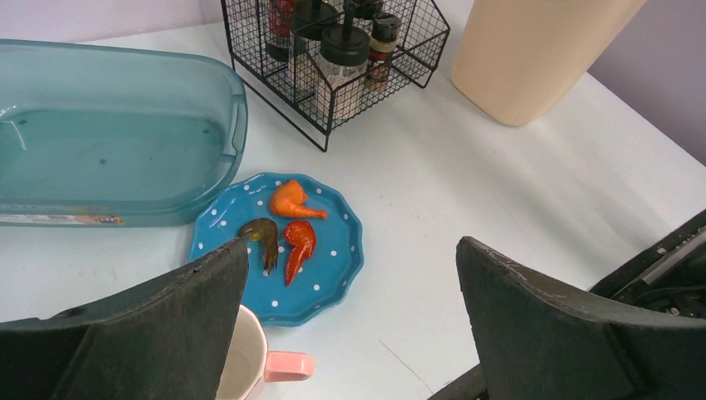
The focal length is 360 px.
- From what you can see on screen, is the pink mug at <258, 366> up or down from the rack at <315, 99>?
A. down
B. up
- A
- To avoid the pink mug at <258, 366>, does the gripper go right or left?
A. left
B. right
- B
- Considering only the image, should the rack at <315, 99> be slid left or right to align with the gripper?
A. right
B. left
- A
- Against the rack at <315, 99> as a reference, what is the depth of the pink mug at <258, 366> relative to the camera? Choose farther or closer.
A. farther
B. closer
- B
